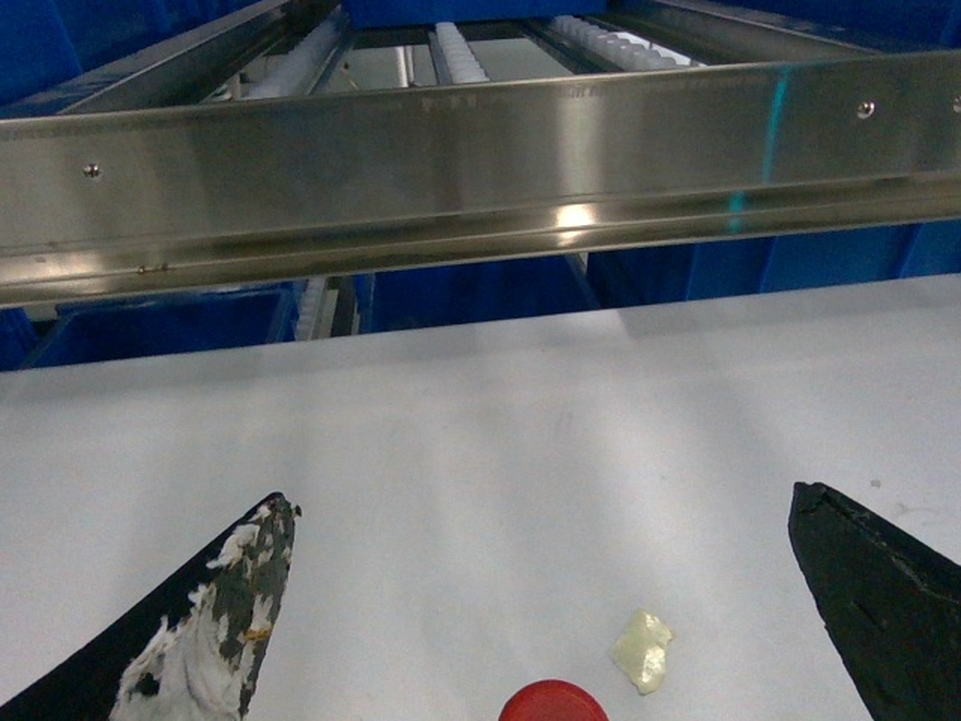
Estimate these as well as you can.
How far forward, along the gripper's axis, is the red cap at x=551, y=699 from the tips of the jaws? about 4.0 cm
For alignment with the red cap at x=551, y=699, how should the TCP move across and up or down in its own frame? right by 1.0 cm / down by 11.9 cm
